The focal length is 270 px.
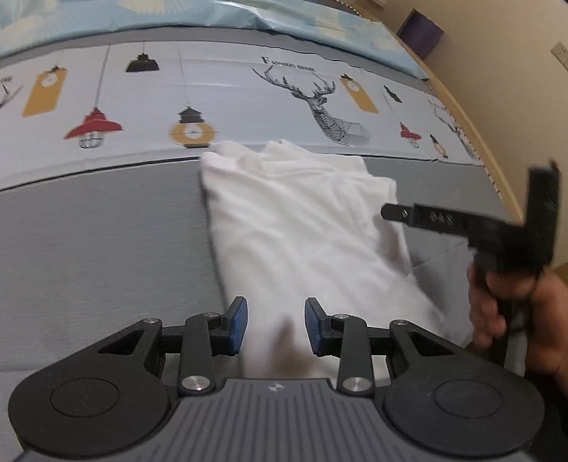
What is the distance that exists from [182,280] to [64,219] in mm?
138

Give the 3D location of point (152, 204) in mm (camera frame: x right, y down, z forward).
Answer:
(-133, -28, 254)

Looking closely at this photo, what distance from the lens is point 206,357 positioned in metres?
0.07

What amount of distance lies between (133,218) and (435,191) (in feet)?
1.75

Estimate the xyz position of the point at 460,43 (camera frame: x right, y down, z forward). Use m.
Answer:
(0.937, -1.001, 0.963)

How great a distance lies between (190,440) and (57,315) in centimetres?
22.2

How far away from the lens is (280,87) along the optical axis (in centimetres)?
44.2

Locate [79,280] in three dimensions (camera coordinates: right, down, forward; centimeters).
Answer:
(-18.2, 4.3, 19.1)

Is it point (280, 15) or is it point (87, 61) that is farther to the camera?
point (280, 15)

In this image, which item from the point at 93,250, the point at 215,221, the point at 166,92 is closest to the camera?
the point at 93,250

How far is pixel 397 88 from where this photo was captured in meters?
0.70

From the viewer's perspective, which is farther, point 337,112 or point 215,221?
point 337,112

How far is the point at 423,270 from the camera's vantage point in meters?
0.38

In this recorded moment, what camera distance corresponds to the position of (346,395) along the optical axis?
0.06m

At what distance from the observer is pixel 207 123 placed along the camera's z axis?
0.34 metres

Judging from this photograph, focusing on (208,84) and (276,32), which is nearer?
(208,84)

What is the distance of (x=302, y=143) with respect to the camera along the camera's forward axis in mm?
391

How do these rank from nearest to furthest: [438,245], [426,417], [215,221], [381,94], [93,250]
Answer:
[426,417], [93,250], [215,221], [438,245], [381,94]

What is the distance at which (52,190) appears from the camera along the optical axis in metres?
0.21

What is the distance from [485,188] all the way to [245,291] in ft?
2.66

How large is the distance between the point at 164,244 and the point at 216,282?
0.06 metres

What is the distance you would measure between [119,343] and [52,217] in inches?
8.65

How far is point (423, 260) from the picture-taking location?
0.38m
